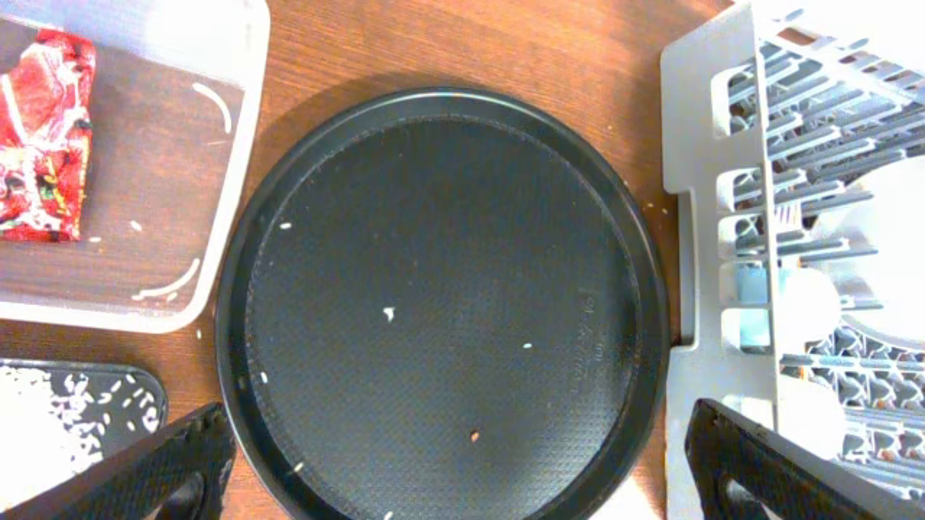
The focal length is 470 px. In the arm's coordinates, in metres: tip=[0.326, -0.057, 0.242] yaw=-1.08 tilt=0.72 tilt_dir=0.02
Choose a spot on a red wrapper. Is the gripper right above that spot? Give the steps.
Red wrapper: at (46, 132)
Going straight down, the gripper lands at: (328, 366)
Error right in the picture ≈ -0.170 m
Error up in the picture ≈ 0.137 m
Picture right, in the arm's axes = (cos(yaw), sin(yaw)) = (cos(-1.08), sin(-1.08)) = (0.471, -0.882)
Picture up, in the arm's axes = (-sin(yaw), cos(yaw)) = (0.882, 0.471)
Move = error right × picture right + error up × picture up = -0.170 × (0.471, -0.882) + 0.137 × (0.882, 0.471) = (0.041, 0.214) m
New position = tip + move = (0.326, -0.057) + (0.041, 0.214) = (0.367, 0.157) m
Distance to move = √(0.041² + 0.214²) = 0.218 m
Lined up (within 0.02 m)? 0.218 ≥ 0.02, so no
